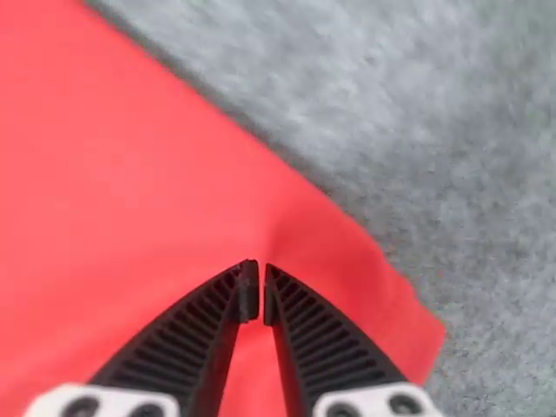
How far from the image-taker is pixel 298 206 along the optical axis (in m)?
0.14

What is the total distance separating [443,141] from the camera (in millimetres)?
144

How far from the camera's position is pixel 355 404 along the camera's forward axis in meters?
0.07

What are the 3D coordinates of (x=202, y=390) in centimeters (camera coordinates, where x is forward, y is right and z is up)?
(8.2, -1.8, -3.8)

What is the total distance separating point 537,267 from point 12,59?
205 mm

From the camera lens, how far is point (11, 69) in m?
0.12

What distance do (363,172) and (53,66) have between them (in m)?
0.11

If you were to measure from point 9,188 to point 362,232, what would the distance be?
0.396 feet

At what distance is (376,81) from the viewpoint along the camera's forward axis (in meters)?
0.14

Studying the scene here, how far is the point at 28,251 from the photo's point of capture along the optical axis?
13.2 centimetres

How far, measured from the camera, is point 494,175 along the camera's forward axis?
0.15 meters

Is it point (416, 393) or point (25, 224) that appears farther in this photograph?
point (25, 224)

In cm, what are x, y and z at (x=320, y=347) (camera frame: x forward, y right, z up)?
(9.4, 0.8, -3.3)

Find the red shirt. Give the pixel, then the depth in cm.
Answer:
[113, 200], 13.3 cm

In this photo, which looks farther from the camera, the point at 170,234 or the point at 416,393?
the point at 170,234

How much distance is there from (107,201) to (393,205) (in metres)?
0.10

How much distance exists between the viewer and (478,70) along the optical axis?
13.8 centimetres

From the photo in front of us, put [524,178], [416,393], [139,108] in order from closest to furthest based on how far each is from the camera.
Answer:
1. [416,393]
2. [139,108]
3. [524,178]
